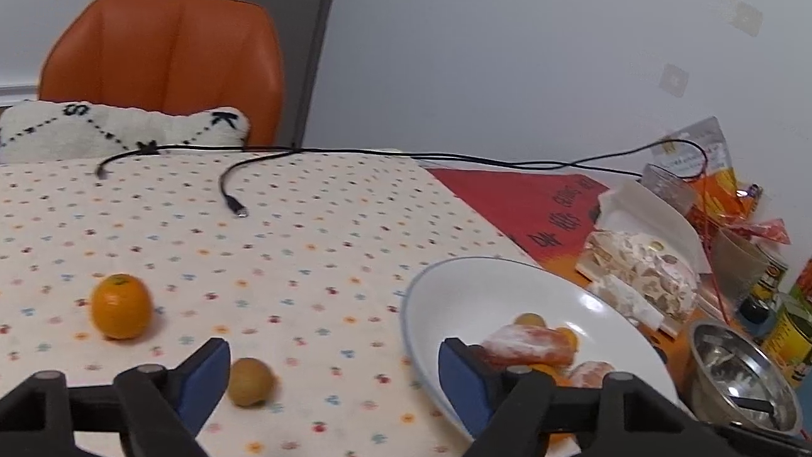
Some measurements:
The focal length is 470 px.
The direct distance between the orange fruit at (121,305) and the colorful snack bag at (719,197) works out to 82.7 centimeters.
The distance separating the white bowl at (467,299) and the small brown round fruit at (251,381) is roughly 17.6 centimeters.
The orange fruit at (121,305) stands 3.3 centimeters high.
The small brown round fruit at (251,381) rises 2.2 centimeters from the work surface.
